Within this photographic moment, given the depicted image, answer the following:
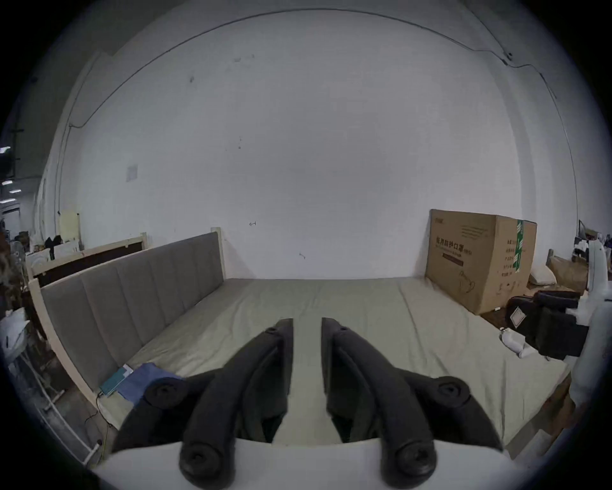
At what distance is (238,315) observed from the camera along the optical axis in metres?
0.774

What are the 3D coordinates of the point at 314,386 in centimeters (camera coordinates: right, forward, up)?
(2.3, 40.8, -39.3)

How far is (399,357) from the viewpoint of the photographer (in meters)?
0.479

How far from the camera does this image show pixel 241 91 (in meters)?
0.985

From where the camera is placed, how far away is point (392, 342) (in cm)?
56.2

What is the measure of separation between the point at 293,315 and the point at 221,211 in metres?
0.870

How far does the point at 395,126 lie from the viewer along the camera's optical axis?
3.209 ft

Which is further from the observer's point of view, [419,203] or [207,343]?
[419,203]

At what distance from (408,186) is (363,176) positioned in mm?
331

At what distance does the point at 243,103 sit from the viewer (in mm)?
1009

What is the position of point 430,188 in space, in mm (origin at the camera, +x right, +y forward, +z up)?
(882, 1052, 410)

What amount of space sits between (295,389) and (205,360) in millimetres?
323

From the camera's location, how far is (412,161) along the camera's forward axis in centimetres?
102.4

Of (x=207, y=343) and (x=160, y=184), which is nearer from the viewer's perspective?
(x=207, y=343)

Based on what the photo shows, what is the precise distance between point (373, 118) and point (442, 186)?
27.21 inches

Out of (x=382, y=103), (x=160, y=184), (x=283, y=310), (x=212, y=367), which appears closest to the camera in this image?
(x=212, y=367)

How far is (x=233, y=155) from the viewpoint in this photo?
1097 millimetres

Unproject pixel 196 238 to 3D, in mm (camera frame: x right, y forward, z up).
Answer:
(-638, 927, 41)

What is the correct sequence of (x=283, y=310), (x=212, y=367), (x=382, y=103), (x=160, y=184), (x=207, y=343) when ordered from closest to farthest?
(x=212, y=367)
(x=207, y=343)
(x=283, y=310)
(x=382, y=103)
(x=160, y=184)

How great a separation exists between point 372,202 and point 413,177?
361mm

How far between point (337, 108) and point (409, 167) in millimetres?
640

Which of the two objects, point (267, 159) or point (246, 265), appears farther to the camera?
point (246, 265)

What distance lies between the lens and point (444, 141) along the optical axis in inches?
37.38
